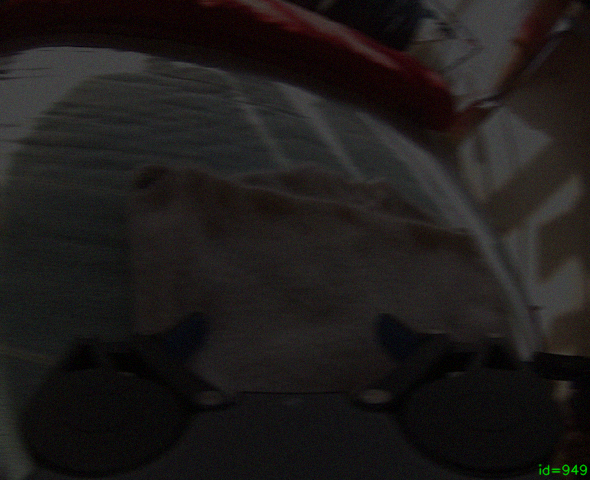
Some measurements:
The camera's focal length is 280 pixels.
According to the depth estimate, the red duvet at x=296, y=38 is five hundred sixty millimetres from the camera.
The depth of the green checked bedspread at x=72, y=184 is one hundred eighty-six millimetres.
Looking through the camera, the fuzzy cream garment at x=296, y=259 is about two hundred three millimetres away.
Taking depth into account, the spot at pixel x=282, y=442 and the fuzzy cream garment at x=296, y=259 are one hundred sixty millimetres apart.
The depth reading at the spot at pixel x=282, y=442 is forty-five millimetres.
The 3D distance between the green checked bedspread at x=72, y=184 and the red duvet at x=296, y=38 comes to six hundred seventeen millimetres.
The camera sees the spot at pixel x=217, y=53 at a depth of five hundred millimetres.
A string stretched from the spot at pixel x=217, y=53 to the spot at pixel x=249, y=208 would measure four hundred ninety-three millimetres.
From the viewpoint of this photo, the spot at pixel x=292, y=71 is six hundred seven millimetres away.
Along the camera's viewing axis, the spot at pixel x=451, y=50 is one thousand seven hundred twenty-two millimetres out.
